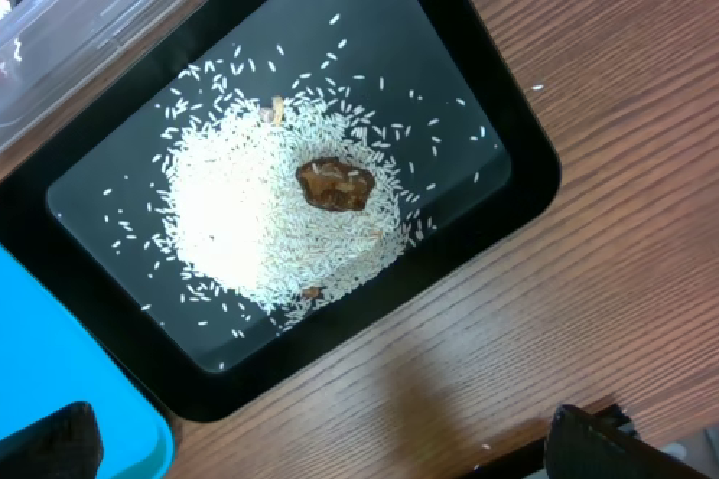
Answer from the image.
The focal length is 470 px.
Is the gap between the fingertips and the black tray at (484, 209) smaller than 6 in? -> No
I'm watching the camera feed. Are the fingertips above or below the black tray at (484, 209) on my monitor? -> Below
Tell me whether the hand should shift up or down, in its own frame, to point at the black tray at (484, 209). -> Down
